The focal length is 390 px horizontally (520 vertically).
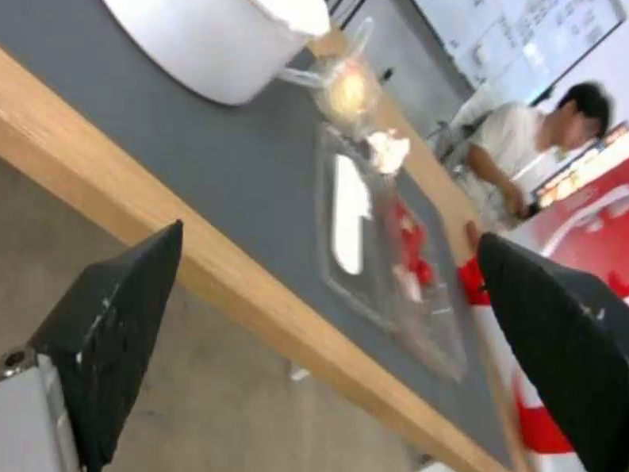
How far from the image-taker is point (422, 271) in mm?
473

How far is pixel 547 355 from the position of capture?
9.5cm

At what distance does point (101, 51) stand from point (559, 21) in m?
3.505

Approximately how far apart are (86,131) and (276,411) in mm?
1078

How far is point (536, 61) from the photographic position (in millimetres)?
3096

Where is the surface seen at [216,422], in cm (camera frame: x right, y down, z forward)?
(-26.3, 37.8, 102.2)

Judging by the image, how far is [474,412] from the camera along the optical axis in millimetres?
458

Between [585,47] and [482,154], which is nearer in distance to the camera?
[482,154]

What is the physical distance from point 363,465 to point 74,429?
4.819 ft

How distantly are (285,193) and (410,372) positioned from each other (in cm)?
18.3

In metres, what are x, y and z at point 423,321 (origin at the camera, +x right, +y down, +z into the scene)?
(0.126, 0.075, 0.450)

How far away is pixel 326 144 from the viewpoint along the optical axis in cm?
46.9

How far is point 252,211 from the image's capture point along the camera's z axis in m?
0.310

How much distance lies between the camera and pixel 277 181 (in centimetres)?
35.8

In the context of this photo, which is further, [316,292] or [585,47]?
[585,47]

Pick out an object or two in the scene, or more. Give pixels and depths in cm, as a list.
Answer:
- bowl [212, 15]: 26.2 cm

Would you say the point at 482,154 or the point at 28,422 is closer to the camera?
the point at 28,422

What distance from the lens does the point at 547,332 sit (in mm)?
94
